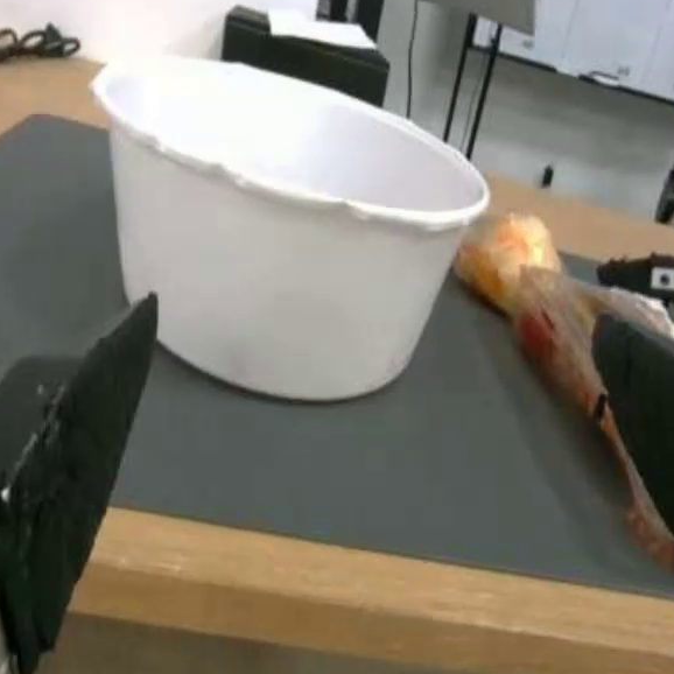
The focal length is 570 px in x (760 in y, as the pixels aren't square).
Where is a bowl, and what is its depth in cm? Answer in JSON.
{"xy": [295, 260], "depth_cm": 26.7}
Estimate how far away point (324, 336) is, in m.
0.289
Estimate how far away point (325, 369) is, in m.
0.300
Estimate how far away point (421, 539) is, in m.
0.261
